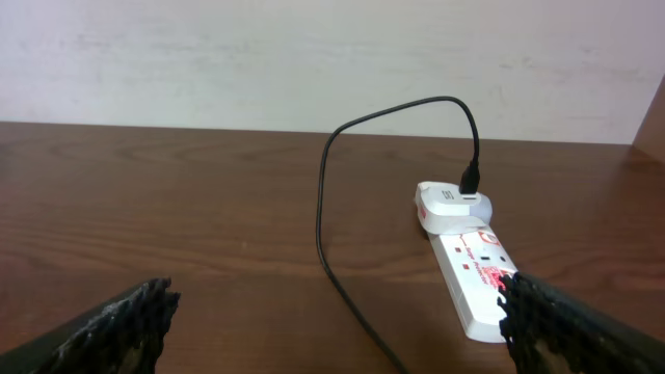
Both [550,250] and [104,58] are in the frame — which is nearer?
[550,250]

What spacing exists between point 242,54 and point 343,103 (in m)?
0.186

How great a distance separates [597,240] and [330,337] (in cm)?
33.2

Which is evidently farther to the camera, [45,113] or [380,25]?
[45,113]

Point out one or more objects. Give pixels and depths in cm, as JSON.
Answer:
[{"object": "white adapter", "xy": [447, 203], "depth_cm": 33.7}]

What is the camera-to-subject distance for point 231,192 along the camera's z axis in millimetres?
438

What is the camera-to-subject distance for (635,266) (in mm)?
349

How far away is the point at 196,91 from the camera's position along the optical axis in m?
0.585

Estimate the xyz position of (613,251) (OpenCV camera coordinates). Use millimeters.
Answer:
(312, 73, 367)

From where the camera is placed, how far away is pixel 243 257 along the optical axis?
340 millimetres

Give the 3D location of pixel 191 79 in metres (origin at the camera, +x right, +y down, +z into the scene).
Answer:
(-0.235, -0.181, 0.573)

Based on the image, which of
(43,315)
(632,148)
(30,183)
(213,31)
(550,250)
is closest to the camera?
(43,315)

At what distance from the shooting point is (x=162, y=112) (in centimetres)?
60.4

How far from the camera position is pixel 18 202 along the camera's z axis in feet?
1.347

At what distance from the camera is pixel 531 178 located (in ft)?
1.610

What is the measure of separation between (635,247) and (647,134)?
1.148 feet

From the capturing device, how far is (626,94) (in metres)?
0.582
